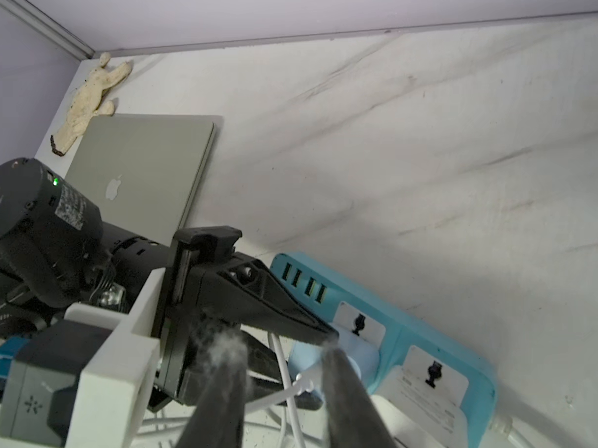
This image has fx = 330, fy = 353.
What's the forward offset of the laptop from the fingertips along the tool axis? Measure in cm. Answer in a sentence.
Answer: To be level with the laptop, the gripper must still advance 36.7cm.
Should you shift left or right to be lined up with the laptop? Answer in a sentence.
Answer: To center on the laptop, the arm must translate left.
